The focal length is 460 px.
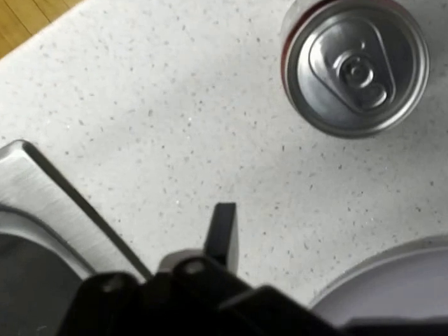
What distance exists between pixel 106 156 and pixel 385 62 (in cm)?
20.0

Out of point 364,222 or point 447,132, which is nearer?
point 447,132

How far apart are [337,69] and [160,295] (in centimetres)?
10.5

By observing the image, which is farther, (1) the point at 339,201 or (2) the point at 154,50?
(1) the point at 339,201

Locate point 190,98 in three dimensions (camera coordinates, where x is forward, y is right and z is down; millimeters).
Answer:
(289, -20, -43)

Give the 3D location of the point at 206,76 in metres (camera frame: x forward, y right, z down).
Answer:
(0.283, -0.010, -0.055)

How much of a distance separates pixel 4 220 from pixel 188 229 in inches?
5.05

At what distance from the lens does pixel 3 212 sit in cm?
33.7

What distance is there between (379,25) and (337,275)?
0.690ft

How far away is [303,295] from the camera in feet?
1.108

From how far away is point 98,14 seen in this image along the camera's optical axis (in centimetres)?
27.6

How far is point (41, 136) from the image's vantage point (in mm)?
311

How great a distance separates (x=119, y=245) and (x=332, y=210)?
0.152 metres

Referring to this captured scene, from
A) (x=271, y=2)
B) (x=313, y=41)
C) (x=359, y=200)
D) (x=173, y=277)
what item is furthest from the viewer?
(x=359, y=200)

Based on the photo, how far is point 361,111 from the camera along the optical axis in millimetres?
175

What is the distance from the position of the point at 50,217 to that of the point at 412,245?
0.821ft

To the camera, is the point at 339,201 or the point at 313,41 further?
the point at 339,201

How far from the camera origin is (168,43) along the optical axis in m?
0.278

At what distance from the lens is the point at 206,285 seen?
4.20 inches

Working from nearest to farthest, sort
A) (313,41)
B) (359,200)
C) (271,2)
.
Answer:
(313,41) < (271,2) < (359,200)

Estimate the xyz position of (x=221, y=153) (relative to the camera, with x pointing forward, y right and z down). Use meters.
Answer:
(0.301, -0.001, -0.009)

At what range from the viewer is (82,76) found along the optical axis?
0.958 feet

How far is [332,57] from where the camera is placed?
169 millimetres
